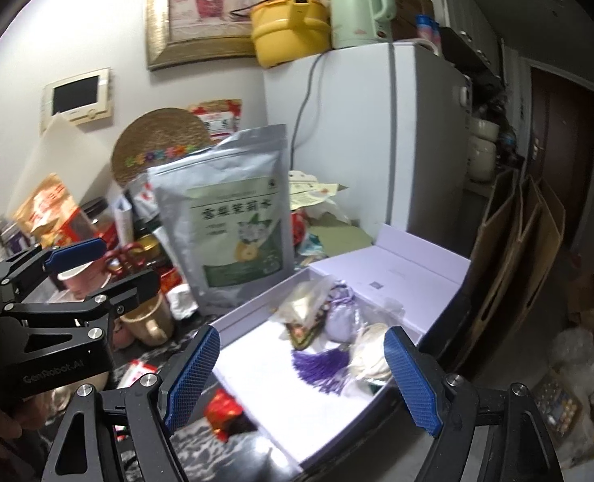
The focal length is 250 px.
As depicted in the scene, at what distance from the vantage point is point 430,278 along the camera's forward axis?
1.379ft

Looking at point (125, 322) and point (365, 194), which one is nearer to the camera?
point (125, 322)

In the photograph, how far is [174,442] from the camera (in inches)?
8.27

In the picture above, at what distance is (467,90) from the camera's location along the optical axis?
473 millimetres

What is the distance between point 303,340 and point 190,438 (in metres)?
0.214

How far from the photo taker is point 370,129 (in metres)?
0.472

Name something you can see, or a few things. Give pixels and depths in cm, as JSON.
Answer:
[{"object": "lilac sachet", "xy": [342, 315], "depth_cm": 33.3}, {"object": "purple tassel", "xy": [323, 366], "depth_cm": 30.5}, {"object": "tall silver pouch", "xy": [230, 214], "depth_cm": 33.4}, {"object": "open pale lilac box", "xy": [412, 275], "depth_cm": 42.8}]

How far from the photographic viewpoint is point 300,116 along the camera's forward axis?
61.5cm

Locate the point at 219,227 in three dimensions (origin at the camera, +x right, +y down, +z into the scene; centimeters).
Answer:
(-10.8, -1.9, 33.6)

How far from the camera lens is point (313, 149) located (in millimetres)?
634

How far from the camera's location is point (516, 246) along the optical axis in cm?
31.5

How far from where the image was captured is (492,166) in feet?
2.778

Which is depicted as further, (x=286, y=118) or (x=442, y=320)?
(x=286, y=118)

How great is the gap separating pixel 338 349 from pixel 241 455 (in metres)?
0.198

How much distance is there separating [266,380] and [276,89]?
0.727 m

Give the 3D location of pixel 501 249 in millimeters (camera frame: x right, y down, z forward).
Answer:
(557, 11, 513)

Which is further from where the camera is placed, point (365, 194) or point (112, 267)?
point (365, 194)

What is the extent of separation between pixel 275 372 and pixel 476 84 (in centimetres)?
261.7
